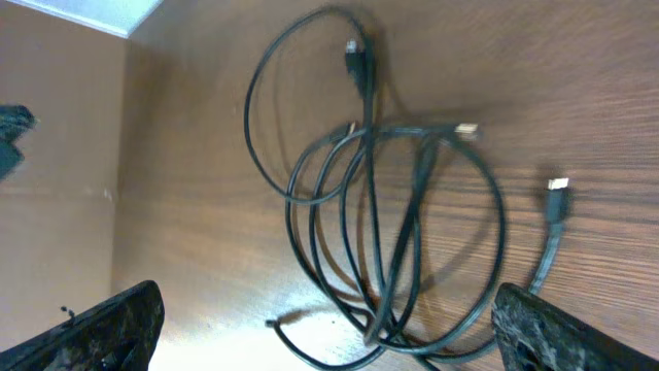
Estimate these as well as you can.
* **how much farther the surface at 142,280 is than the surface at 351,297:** 38.5 centimeters
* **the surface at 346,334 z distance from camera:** 30.6 centimeters
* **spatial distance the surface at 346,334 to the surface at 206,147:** 35.3 centimeters
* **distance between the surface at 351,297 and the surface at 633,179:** 21.8 centimeters
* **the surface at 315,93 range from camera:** 35.3 centimeters
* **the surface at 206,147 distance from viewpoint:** 51.9 centimeters
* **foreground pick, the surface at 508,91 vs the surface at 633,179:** the surface at 633,179
